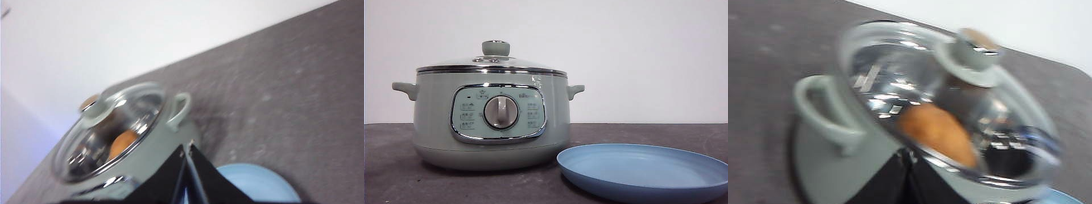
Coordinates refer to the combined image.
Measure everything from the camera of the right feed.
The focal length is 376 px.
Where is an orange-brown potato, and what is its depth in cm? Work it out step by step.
Position in the image: (938, 132)
Edges: (902, 112), (974, 148)
Span in pixels = √((974 - 902)² + (148 - 112)²) = 80 px
Actual span ≈ 8.1 cm
Distance from the camera = focal length · actual span / span in pixels = 376 · 8.1 / 80 = 38.1 cm
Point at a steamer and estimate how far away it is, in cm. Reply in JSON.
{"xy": [835, 159], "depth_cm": 29.5}
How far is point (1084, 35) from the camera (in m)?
1.082
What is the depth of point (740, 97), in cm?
43.7
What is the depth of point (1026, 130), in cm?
40.9
